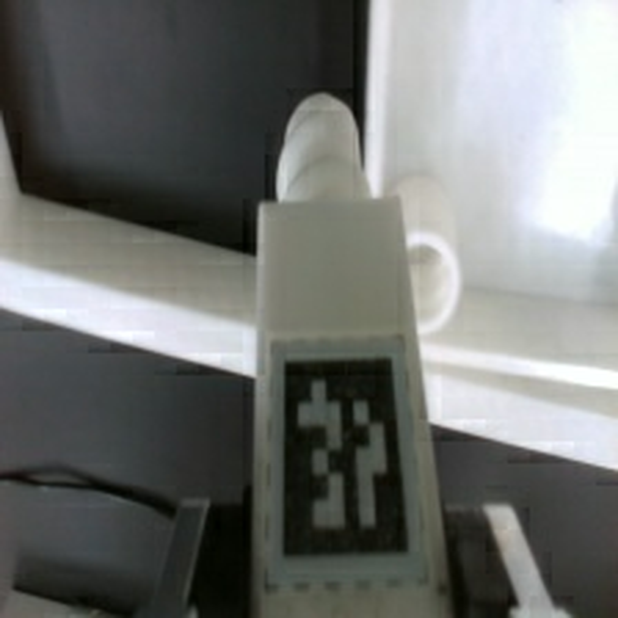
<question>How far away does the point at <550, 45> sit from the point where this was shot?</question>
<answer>About 6.7 in</answer>
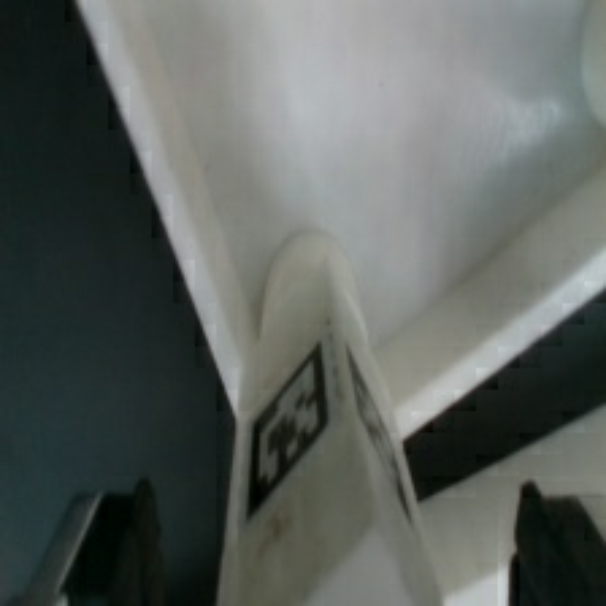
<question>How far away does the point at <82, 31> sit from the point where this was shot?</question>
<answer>About 5.1 in</answer>
